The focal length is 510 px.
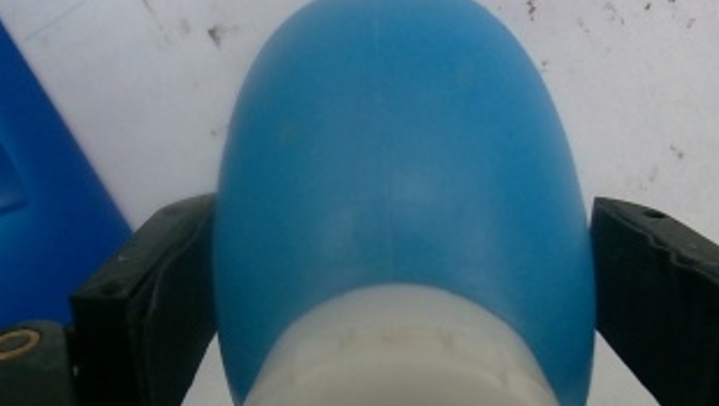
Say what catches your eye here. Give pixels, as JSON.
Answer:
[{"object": "bottle", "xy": [400, 168]}]

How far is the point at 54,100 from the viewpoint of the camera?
22.7 cm

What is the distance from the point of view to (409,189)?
72 mm

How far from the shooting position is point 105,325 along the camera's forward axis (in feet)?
0.218

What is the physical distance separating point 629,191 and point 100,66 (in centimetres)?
24.1

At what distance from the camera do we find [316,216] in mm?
73

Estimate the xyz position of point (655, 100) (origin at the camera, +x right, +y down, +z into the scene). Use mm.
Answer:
(124, -43, 210)

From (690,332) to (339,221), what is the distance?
5.4 cm

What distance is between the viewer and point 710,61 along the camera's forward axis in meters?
0.205

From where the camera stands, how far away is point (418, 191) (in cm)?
7.2

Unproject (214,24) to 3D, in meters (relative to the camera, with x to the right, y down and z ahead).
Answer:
(-0.062, -0.077, 0.213)

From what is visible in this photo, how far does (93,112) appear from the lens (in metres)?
0.228

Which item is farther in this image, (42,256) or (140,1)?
(140,1)

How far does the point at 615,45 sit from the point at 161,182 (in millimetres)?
208

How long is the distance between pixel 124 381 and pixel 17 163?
16.4 centimetres

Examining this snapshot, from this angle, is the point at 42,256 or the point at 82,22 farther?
the point at 82,22

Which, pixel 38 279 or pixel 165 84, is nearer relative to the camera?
pixel 38 279

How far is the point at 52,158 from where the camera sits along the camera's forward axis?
0.211 meters
